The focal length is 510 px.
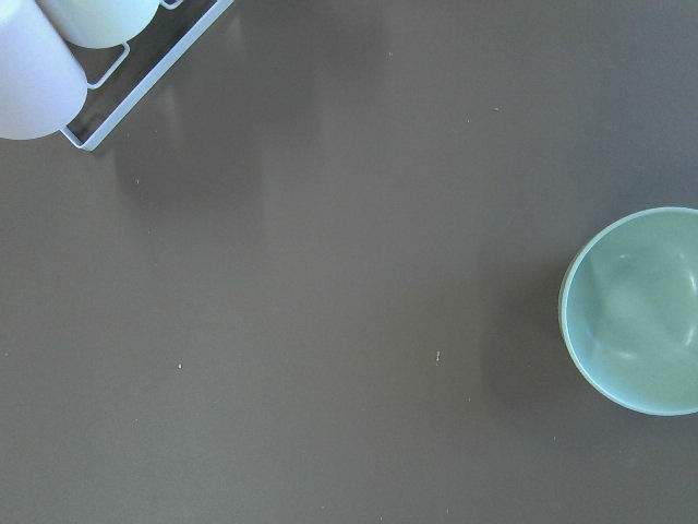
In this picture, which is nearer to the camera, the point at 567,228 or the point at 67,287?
the point at 567,228

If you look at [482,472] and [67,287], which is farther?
[67,287]

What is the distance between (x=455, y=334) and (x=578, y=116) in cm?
19.0

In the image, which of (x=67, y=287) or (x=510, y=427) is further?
(x=67, y=287)

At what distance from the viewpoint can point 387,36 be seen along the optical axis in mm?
393

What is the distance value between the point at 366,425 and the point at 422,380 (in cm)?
5.7

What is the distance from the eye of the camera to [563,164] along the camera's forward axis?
38.5 cm

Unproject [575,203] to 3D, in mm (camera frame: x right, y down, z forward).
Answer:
(171, -47, 385)

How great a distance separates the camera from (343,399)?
0.405 meters

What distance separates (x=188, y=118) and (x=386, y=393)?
27.2 centimetres

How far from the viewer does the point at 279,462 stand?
412 mm

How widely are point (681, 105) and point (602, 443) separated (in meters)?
0.262

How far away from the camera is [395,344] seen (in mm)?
400

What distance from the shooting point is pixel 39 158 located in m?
0.422

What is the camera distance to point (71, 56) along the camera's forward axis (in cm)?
32.3

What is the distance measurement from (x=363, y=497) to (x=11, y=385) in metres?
0.312

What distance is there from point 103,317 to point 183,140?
16.1cm

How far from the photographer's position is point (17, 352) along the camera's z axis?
0.429 metres

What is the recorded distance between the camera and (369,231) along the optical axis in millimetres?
399

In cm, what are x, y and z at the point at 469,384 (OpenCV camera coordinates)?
(9.4, 9.4, 39.6)

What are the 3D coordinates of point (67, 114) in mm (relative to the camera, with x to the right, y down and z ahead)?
(-184, -98, 329)
